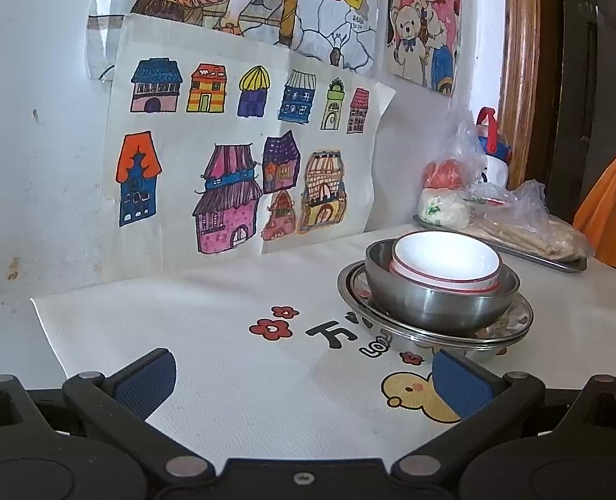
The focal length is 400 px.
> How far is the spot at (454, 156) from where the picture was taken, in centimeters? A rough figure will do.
approximately 66 cm
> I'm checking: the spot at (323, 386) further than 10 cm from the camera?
yes
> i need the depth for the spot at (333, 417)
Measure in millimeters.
approximately 215 mm
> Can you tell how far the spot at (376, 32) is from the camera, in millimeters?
approximately 490 mm
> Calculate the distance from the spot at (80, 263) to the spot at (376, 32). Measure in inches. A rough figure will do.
approximately 18 in
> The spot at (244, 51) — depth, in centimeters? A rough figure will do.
approximately 36 cm
